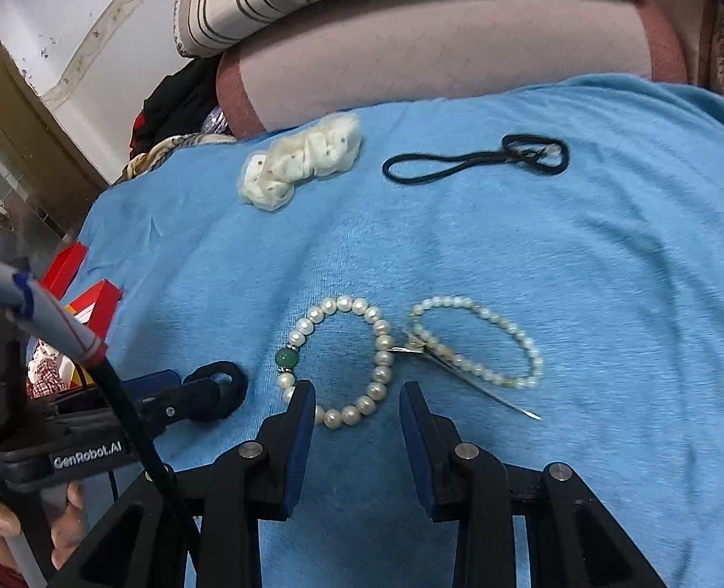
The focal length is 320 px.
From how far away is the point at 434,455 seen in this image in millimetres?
78

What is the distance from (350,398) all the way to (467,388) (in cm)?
5.9

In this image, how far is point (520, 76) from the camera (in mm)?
308

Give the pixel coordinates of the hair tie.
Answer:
(227, 400)

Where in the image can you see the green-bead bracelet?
(382, 359)

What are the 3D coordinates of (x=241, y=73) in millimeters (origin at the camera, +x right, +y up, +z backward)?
(-192, 361, -396)

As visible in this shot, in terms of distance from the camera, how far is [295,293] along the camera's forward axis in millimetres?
202

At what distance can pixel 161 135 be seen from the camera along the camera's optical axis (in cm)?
53.2

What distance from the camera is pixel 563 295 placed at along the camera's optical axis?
0.474 feet

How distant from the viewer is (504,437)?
0.393ft

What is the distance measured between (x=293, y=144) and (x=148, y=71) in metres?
0.827

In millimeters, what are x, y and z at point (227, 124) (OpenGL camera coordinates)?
(-264, 341, -528)

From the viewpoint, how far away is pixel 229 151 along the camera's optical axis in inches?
18.55

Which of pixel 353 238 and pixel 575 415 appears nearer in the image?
pixel 575 415

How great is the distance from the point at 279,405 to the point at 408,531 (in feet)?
0.306

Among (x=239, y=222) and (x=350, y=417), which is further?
(x=239, y=222)

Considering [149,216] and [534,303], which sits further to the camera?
[149,216]

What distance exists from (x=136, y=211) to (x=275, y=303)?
0.460 m

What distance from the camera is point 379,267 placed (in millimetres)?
193
